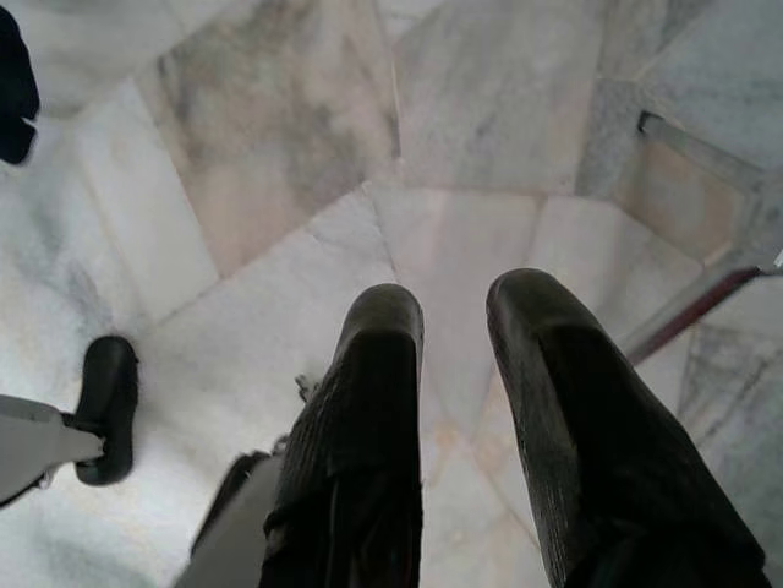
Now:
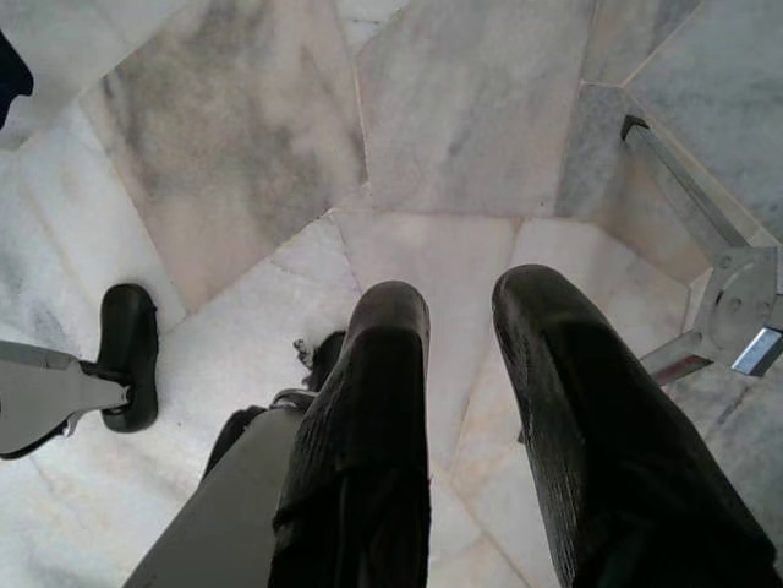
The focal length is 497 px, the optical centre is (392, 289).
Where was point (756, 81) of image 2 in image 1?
[756, 79]
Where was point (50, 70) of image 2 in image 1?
[108, 50]
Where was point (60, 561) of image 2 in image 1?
[68, 534]
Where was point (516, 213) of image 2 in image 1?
[540, 191]
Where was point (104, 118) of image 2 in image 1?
[156, 93]
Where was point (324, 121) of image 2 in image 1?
[362, 102]
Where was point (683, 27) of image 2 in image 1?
[688, 31]
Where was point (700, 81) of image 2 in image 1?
[705, 78]
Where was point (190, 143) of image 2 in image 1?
[235, 118]
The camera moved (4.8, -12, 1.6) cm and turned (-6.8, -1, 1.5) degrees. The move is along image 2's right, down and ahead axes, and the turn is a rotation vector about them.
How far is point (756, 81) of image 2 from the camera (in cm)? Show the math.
Match in image 1: (756, 79)
Lens distortion: small
Corrected for the turn = (756, 79) rotated by (6.8, 1, -1.5) degrees = (786, -9)
Shift in y = -9 - 81 = -90 px
Pixels from centre = -9 - 289 = -298 px
Depth = (focal length * move down - pixels from centre * move ahead) / shift = (497 * (-12) - (-298) * 1.6) / (-90) = (-5964 - (-476.8)) / (-90) = -5487.2 / (-90) = 61.0 cm
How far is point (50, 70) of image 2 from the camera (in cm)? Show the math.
Match in image 1: (108, 50)
Lens distortion: small
Corrected for the turn = (108, 50) rotated by (6.8, 1, -1.5) degrees = (94, -16)
Shift in y = -16 - 70 = -86 px
Pixels from centre = -16 - 289 = -305 px
Depth = (focal length * move down - pixels from centre * move ahead) / shift = (497 * (-12) - (-305) * 1.6) / (-86) = (-5964 - (-488)) / (-86) = -5476 / (-86) = 63.7 cm
